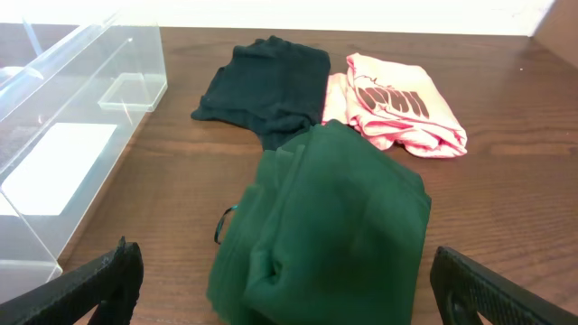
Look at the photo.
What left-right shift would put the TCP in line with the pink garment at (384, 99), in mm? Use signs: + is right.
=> 106
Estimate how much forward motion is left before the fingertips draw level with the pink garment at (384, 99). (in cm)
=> 25.0
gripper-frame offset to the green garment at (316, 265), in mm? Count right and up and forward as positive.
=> [17, -54, 57]
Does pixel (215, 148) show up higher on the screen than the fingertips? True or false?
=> true
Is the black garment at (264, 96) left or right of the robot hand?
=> left
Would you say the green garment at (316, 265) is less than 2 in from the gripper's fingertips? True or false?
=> false
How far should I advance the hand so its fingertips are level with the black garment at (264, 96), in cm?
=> 29.3
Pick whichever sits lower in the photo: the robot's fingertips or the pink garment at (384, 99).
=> the robot's fingertips
